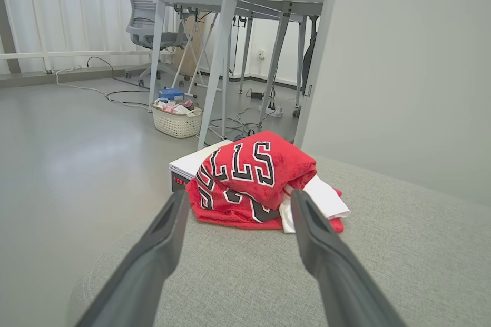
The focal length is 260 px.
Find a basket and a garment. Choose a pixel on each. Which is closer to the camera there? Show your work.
Basket: pixel (181, 125), depth: about 140.7 cm
Garment: pixel (258, 165), depth: about 30.5 cm
Depths: 30.5 < 140.7
Closer: garment
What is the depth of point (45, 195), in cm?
93.4
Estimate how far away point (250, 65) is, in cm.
291.3
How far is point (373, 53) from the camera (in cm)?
63.2
